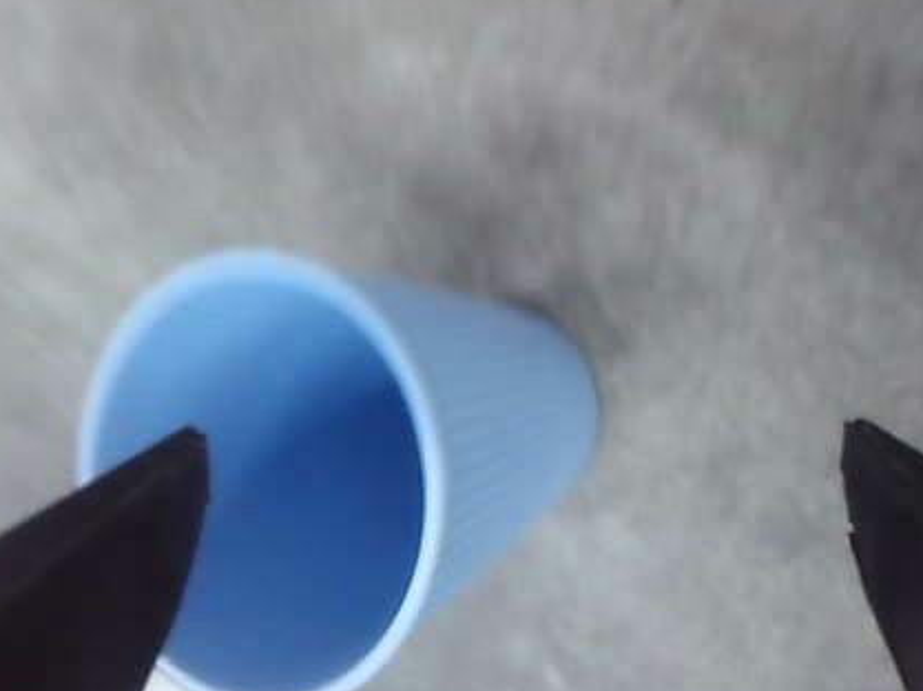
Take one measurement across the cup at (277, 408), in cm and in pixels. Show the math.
Actual span ≈ 8.2 cm
Edges: (159, 282), (452, 596)
Apparent span = sqrt((452 - 159)^2 + (596 - 282)^2) = 429 px
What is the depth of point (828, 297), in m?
0.246
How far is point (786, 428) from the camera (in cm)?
24.8
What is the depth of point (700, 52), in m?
0.263
